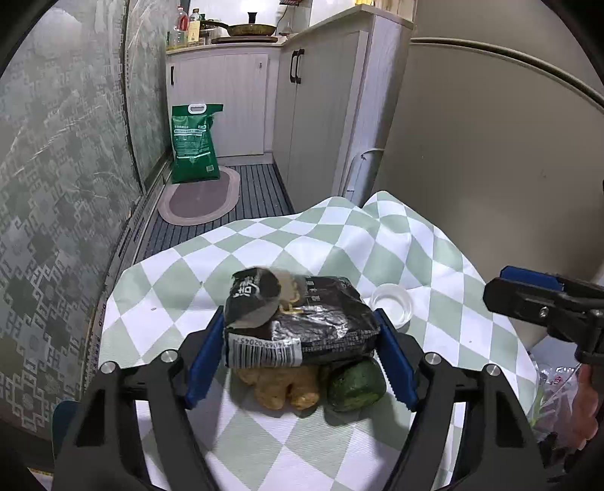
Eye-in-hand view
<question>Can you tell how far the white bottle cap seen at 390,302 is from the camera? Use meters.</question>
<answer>0.149 m.</answer>
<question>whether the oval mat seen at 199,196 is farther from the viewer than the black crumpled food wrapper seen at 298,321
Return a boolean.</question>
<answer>True</answer>
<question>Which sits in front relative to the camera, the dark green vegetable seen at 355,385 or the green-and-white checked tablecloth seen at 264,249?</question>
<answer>The dark green vegetable.</answer>
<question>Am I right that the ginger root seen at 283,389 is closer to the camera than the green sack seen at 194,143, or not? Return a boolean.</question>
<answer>True</answer>
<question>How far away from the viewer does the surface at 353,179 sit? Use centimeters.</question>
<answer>47.5 cm.</answer>
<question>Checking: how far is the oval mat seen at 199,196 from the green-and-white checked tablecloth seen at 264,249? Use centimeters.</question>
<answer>97.8 cm.</answer>
